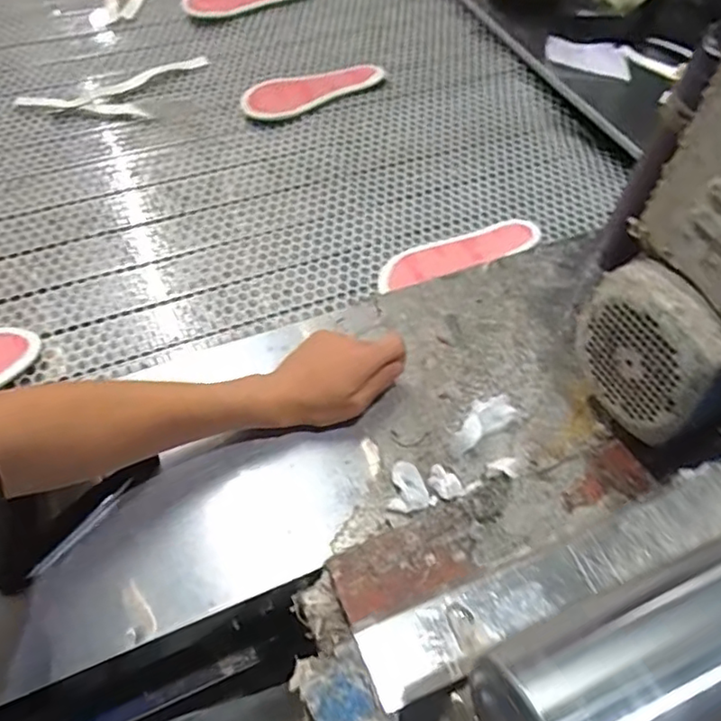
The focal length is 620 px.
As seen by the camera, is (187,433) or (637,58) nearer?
(187,433)

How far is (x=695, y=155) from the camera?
43.6cm

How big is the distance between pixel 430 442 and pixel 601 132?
0.653 m

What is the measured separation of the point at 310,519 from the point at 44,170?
610mm

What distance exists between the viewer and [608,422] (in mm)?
587

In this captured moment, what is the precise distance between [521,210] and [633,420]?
1.314ft

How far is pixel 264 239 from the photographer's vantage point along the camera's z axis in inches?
30.50

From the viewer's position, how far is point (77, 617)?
47.7 centimetres

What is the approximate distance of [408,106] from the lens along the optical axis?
943 millimetres

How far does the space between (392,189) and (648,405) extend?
0.471m

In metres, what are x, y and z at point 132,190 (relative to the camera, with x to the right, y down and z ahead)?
(-0.296, -0.221, 0.823)

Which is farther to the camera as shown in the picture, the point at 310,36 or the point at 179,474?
the point at 310,36

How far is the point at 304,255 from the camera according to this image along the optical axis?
0.768m

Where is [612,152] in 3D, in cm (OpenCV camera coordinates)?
(37.8, -31.1, 93.4)

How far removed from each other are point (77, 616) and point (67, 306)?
0.354 m

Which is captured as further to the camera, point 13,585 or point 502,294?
point 502,294

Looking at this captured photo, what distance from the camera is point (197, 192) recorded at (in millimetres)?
827

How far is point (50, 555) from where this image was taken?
1.637 ft

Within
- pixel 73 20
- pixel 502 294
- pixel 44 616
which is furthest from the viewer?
pixel 73 20

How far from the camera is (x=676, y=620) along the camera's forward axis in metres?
0.156

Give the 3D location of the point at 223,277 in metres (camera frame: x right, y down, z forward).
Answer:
(-0.163, -0.098, 0.744)

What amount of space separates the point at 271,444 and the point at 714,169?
1.351 feet

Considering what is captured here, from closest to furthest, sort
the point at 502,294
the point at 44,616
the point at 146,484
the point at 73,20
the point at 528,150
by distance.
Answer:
the point at 44,616 < the point at 146,484 < the point at 502,294 < the point at 528,150 < the point at 73,20
